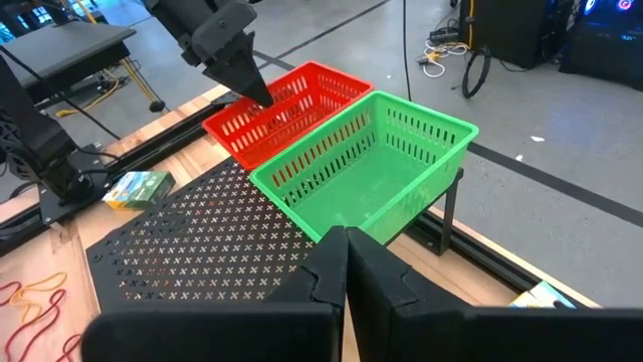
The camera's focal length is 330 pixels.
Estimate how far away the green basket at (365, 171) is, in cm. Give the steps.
Actual size ≈ 11.5 cm
Opposite edges: (332, 118), (418, 213)
Apparent size = √((418 − 332)² + (213 − 118)²) = 128 px
Depth = focal length × actual size ÷ apparent size = 330 × 11.5 ÷ 128 = 29.6 cm
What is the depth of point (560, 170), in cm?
146.6
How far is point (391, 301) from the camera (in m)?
0.061
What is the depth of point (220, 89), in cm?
83.5
